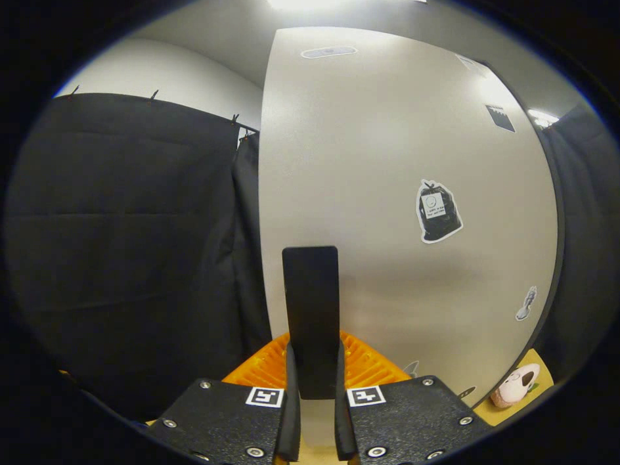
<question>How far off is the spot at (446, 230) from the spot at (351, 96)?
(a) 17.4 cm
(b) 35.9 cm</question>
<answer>(a) 17.4 cm</answer>
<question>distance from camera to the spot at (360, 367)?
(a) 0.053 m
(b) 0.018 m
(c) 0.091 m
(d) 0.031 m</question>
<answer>(c) 0.091 m</answer>
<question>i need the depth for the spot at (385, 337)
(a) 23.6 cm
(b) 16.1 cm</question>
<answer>(b) 16.1 cm</answer>
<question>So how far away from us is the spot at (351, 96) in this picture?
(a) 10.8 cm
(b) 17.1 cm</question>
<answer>(b) 17.1 cm</answer>
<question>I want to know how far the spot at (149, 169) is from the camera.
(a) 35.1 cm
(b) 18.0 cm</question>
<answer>(a) 35.1 cm</answer>
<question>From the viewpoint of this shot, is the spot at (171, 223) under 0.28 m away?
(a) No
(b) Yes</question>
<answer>(a) No</answer>
